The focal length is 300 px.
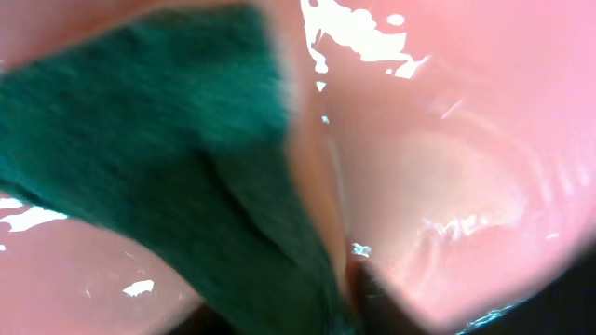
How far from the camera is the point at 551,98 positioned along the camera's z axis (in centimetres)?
7.4

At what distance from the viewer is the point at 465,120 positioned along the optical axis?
2.88 inches

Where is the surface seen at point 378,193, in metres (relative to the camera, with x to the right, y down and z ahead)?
(0.021, 0.007, 0.081)

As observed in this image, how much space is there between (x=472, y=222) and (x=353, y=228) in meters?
0.037

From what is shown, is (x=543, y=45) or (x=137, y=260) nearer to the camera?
(x=543, y=45)

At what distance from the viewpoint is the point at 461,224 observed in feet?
0.299

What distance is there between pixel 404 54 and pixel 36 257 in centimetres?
10.3

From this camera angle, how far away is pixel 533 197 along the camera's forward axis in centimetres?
9.0

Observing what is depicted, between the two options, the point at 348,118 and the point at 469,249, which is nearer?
the point at 348,118

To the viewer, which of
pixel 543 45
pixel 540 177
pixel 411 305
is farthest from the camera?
pixel 411 305

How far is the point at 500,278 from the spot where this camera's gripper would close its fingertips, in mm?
76

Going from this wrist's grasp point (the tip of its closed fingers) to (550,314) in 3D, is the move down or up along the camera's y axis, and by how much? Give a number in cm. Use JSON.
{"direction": "down", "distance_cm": 1.9}

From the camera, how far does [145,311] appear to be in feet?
0.300

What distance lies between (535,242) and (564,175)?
0.088 ft

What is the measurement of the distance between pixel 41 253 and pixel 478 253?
0.422ft

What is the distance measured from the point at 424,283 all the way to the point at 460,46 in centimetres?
7.7

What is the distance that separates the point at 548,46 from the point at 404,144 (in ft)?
0.123

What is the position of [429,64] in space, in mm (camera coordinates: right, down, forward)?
(28, -22, 65)

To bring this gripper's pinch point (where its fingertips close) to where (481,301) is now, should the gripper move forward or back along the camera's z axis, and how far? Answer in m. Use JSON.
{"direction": "forward", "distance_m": 0.019}

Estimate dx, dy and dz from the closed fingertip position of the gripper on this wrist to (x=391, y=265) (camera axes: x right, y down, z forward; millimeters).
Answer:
(30, -3, 1)

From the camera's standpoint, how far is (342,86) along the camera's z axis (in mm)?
71

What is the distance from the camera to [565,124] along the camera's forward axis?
79 millimetres

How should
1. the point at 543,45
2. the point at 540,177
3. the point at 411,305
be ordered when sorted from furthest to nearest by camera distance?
1. the point at 411,305
2. the point at 540,177
3. the point at 543,45

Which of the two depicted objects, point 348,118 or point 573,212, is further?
point 573,212

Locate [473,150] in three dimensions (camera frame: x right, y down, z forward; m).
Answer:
(0.045, -0.005, 0.078)

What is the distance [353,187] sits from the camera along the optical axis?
0.082 meters

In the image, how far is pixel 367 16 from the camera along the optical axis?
0.060 metres
